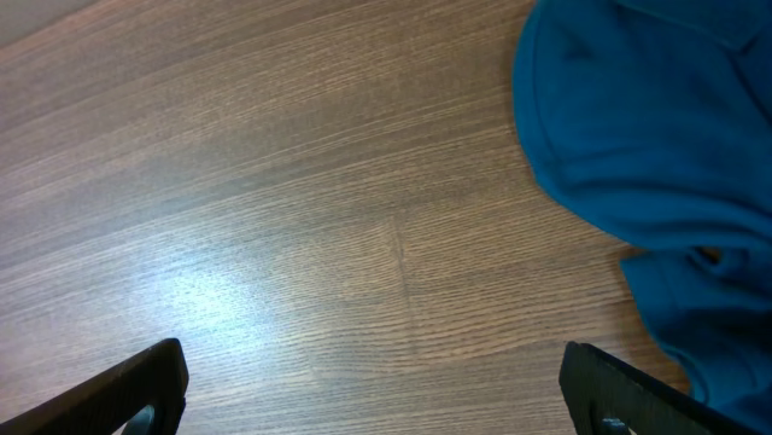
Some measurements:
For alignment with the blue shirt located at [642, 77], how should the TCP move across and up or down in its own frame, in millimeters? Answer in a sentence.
The alignment correction needed for the blue shirt located at [642, 77] in the tool frame is 152 millimeters right and 50 millimeters up.
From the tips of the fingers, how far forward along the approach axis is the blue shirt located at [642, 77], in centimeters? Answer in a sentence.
In the pointing direction, the distance still to close between the jaws and the blue shirt located at [642, 77] is 17.1 centimeters.
